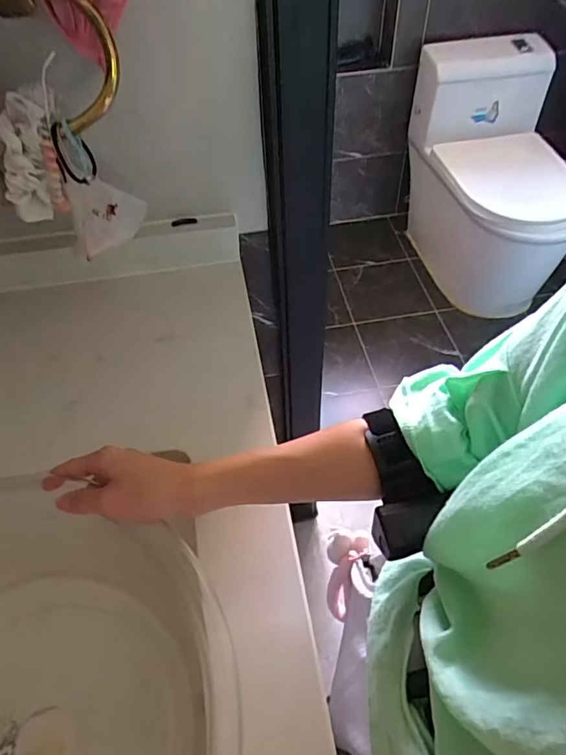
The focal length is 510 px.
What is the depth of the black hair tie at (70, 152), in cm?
46.9
